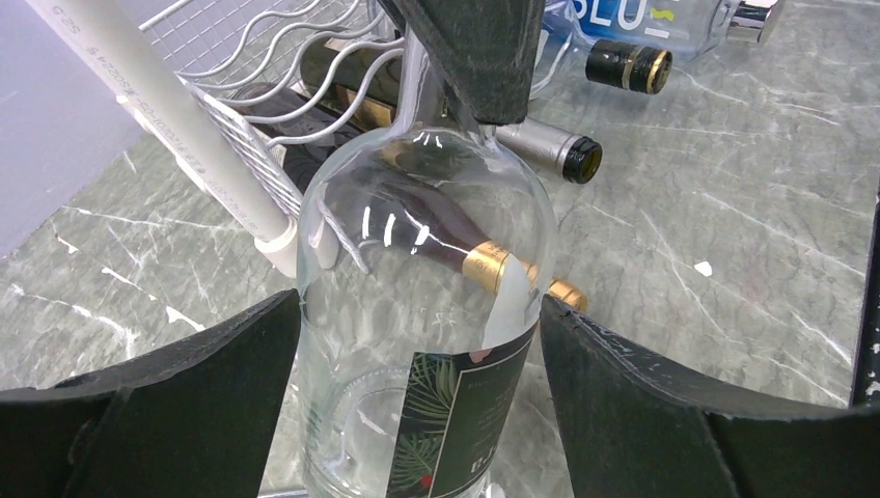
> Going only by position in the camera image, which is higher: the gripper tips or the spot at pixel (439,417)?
The gripper tips.
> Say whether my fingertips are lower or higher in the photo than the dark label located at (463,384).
Higher.
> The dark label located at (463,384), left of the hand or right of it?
Right.
